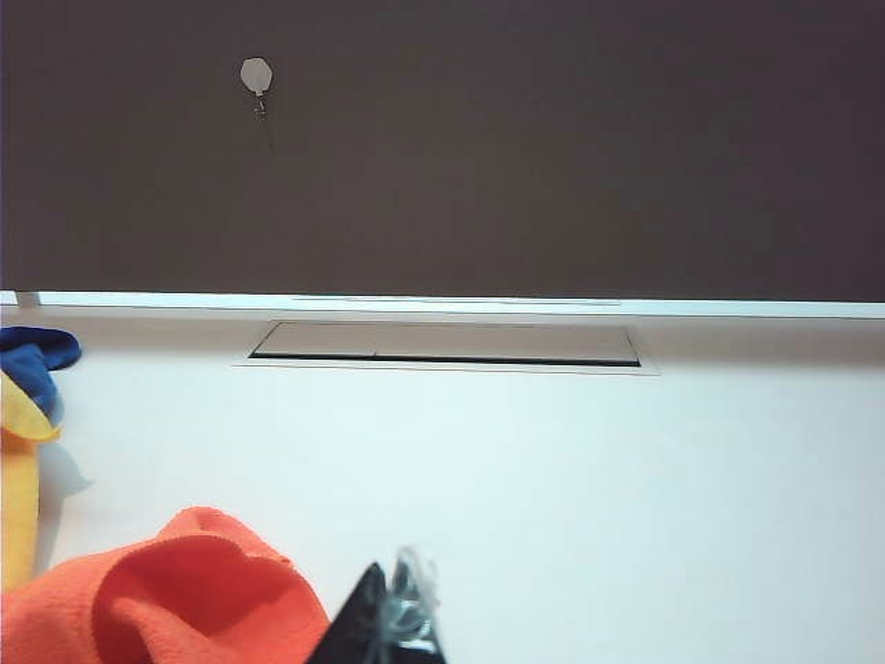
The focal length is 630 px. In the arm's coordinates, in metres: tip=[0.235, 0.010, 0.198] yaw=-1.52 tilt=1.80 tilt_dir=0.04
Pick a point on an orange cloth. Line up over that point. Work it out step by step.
Orange cloth: pixel (168, 588)
Where the gripper would land: below the picture
Offset right in the picture ≈ -0.114 m
Offset up in the picture ≈ 0.138 m
Picture right, in the arm's axes = (cos(yaw), sin(yaw)) = (cos(-1.52), sin(-1.52)) = (0.051, -0.999)
Picture up, in the arm's axes = (-sin(yaw), cos(yaw)) = (0.999, 0.051)
Move = offset right * picture right + offset up * picture up = -0.114 * (0.051, -0.999) + 0.138 * (0.999, 0.051) = (0.132, 0.121) m
New position = tip + move = (0.235, 0.010) + (0.132, 0.121) = (0.367, 0.131) m
Length of the move = sqrt(0.132^2 + 0.121^2) = 0.179 m
Already lined up (within 0.02 m)? 0.179 >= 0.02, so no
